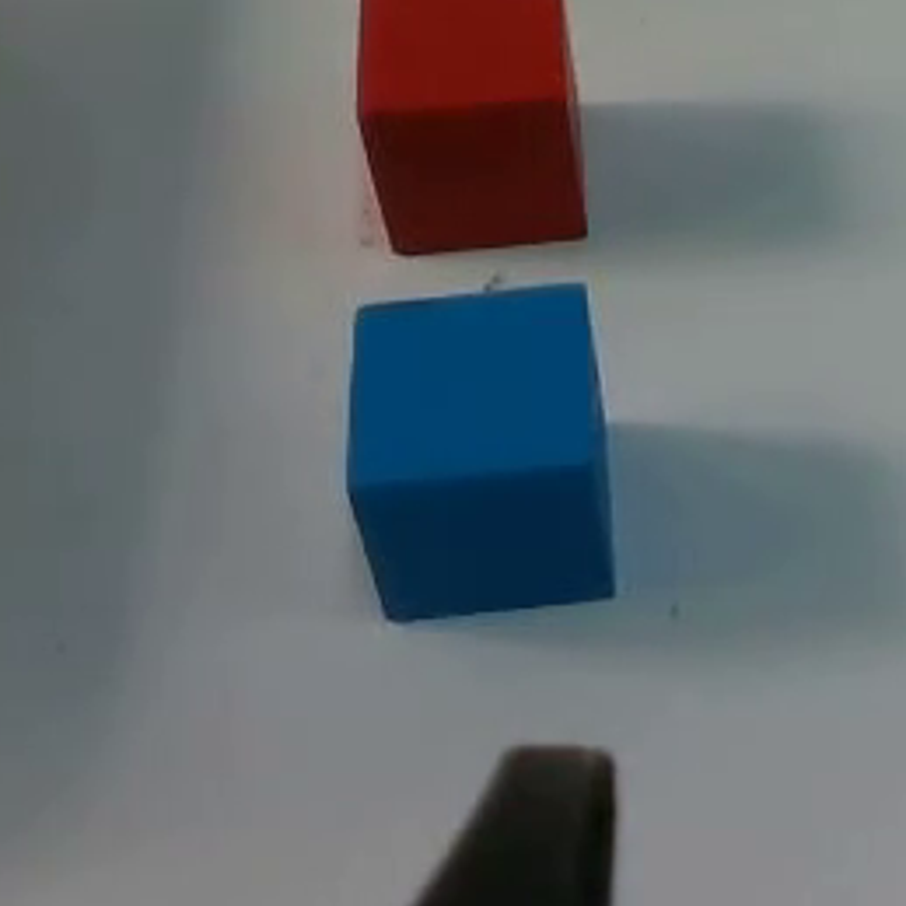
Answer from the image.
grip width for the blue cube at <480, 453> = 5.0 cm
